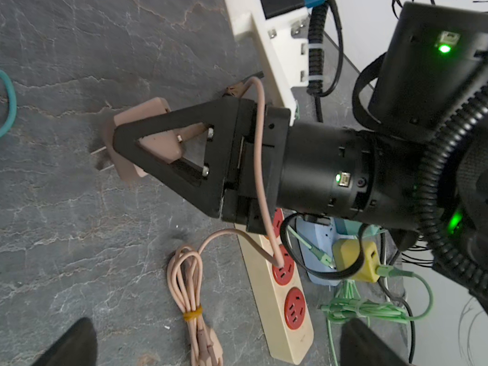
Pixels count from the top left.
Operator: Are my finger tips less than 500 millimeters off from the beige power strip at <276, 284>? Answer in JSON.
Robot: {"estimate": true}
